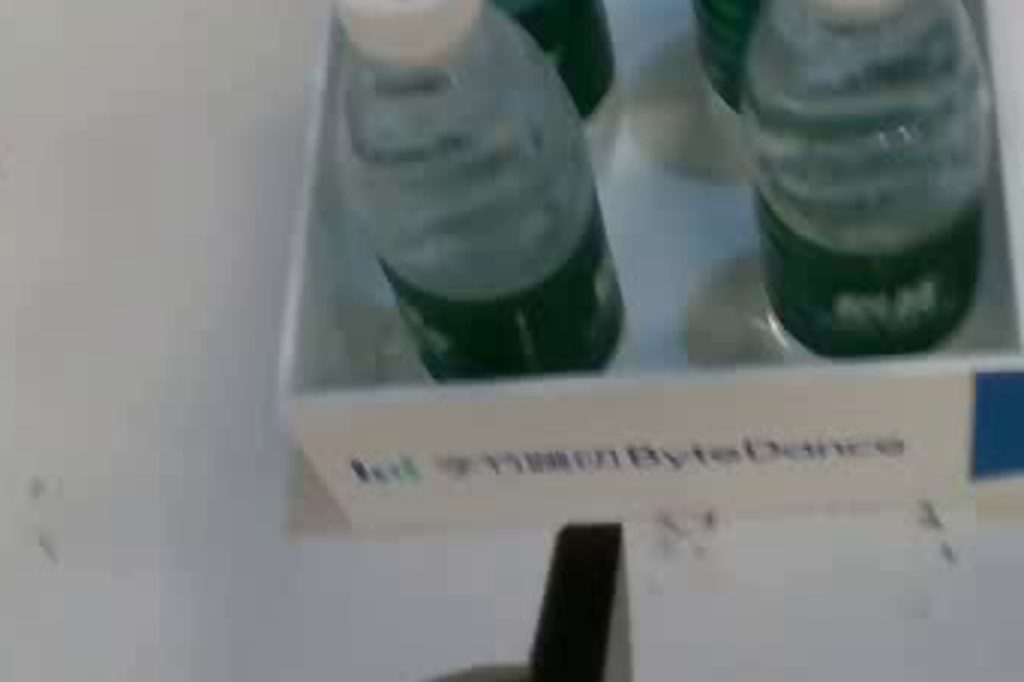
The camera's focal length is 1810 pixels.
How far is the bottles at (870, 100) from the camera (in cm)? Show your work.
Real span ~ 5.6 cm
Endpoints: (743, 100), (983, 100)
Apparent span = 983 - 743 = 240 px
Distance from the camera = focal length * real span / apparent span = 1810 * 5.6 / 240 = 42.2 cm
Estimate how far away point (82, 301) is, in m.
0.584
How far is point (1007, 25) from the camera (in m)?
0.495
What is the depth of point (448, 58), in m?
0.398
